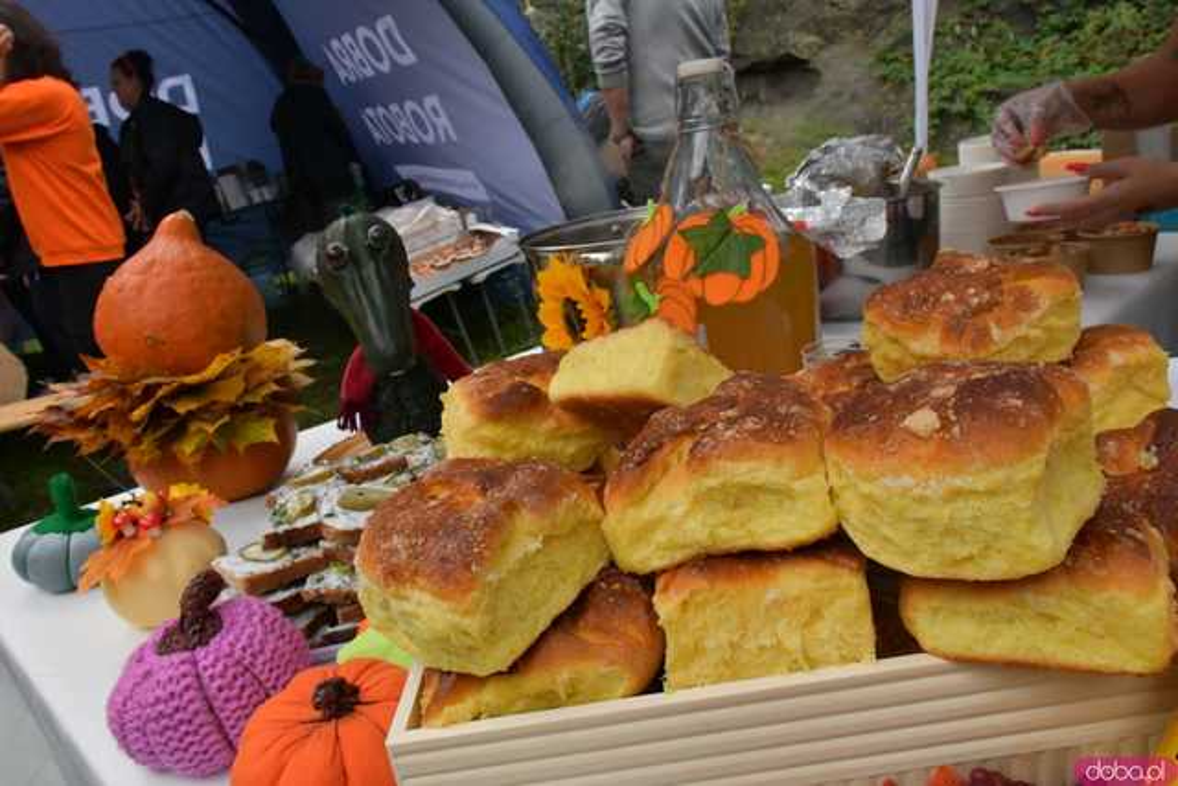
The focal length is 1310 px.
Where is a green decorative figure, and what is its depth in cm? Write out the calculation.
Location: (381, 321)
Edge pixels: (346, 216), (416, 431)
Size in pixels = sqrt((416 - 346)**2 + (431 - 216)**2) = 226 px
True size ~ 19.9 cm
Depth = focal length * true size / size in pixels = 1310 * 19.9 / 226 = 115.3 cm
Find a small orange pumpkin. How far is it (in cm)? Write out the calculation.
Location: (177, 306)
Edge pixels: (94, 332), (249, 282)
Size in pixels = sqrt((249 - 94)**2 + (332 - 282)**2) = 163 px
True size ~ 14.9 cm
Depth = focal length * true size / size in pixels = 1310 * 14.9 / 163 = 119.7 cm
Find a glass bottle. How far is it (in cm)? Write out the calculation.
Location: (726, 240)
Edge pixels: (681, 67), (755, 369)
Size in pixels = sqrt((755 - 681)**2 + (369 - 67)**2) = 311 px
True size ~ 23.5 cm
Depth = focal length * true size / size in pixels = 1310 * 23.5 / 311 = 99.0 cm
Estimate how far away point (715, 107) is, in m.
1.002
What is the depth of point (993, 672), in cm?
66.8
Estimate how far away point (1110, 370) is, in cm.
83.7
